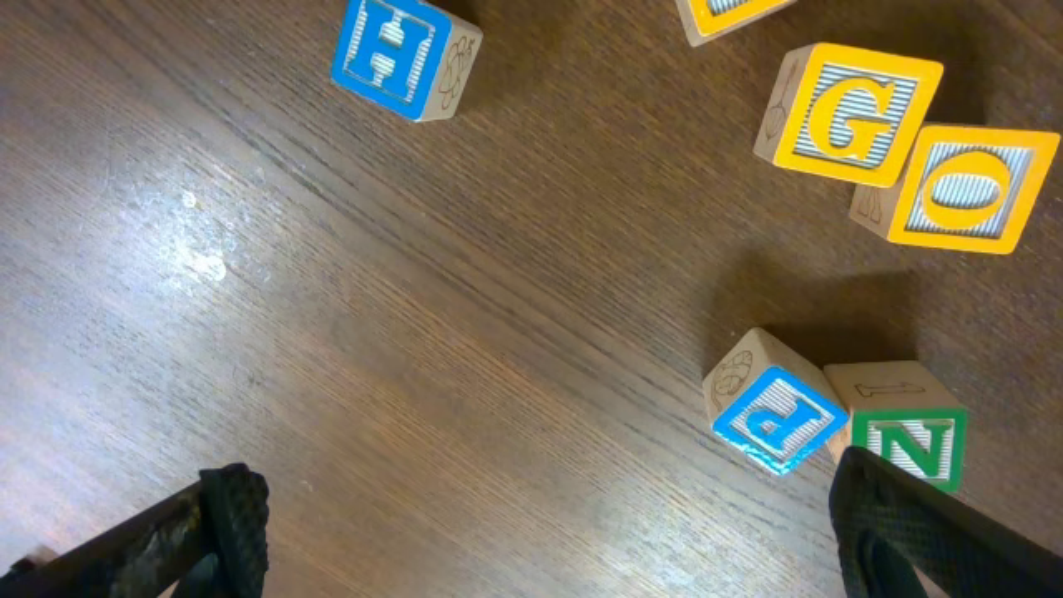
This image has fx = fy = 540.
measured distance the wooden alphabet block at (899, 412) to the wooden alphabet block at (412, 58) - 177 millimeters.
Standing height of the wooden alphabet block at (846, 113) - 34 millimeters.
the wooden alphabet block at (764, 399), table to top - 32 millimeters.
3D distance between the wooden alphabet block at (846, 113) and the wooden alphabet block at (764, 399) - 84 millimeters.
